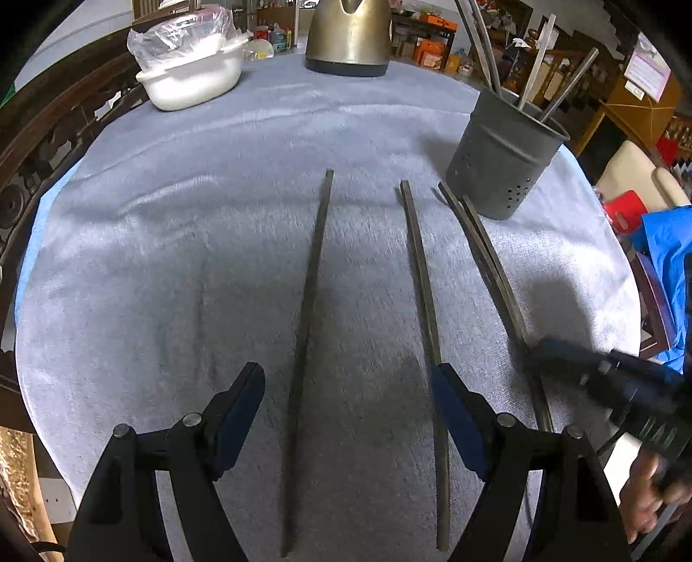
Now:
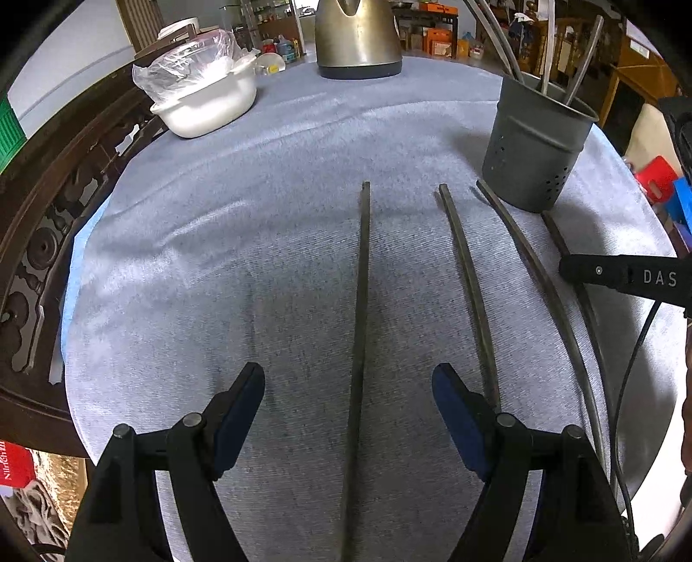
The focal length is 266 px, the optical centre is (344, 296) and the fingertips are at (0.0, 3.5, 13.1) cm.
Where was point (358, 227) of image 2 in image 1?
[316, 211]
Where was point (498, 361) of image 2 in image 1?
[443, 352]
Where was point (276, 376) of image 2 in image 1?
[221, 349]
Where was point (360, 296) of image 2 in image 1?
[309, 277]
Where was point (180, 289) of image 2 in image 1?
[136, 256]
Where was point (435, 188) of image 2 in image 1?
[397, 184]
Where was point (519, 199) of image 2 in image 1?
[478, 205]
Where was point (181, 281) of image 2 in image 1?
[138, 248]
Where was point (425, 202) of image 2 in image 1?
[385, 196]
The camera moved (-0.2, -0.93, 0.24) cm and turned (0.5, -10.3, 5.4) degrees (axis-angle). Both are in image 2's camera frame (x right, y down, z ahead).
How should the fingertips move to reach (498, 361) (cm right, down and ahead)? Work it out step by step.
Match in image 1: (443, 352)
Lens distortion: too large to triangulate
Depth ≈ 12.6 cm
Right of the camera ≈ 8.5 cm
Down from the camera ≈ 3.6 cm
From the fingertips = (right, down, depth) − fingertips = (8.5, 3.6, 12.6) − (0.0, 3.5, 13.1) = (8.5, 0.1, -0.5) cm
Between the fingers? no
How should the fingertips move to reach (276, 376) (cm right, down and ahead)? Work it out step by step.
Match in image 1: (221, 349)
Lens distortion: small
With the camera's turn undone = (221, 349) rotated by (-0.5, 10.3, -5.4) degrees = (280, 357)
Shift in y = 357 − 376 = -19 px
Pixels from centre = 357 − 296 = 61 px
Depth = (focal length × move down − pixels from centre × move ahead) ÷ shift = (266 × (-0.93) − 61 × 0.24) ÷ (-19) = (-247.38 − 14.64) ÷ (-19) = -262.02 ÷ (-19) = 13.8 cm
Right of the camera ≈ -3.8 cm
Down from the camera ≈ 4.4 cm
From the fingertips = (right, down, depth) − fingertips = (-3.8, 4.4, 13.8) − (0.0, 3.5, 13.1) = (-3.8, 0.9, 0.7) cm
Between the fingers? maybe
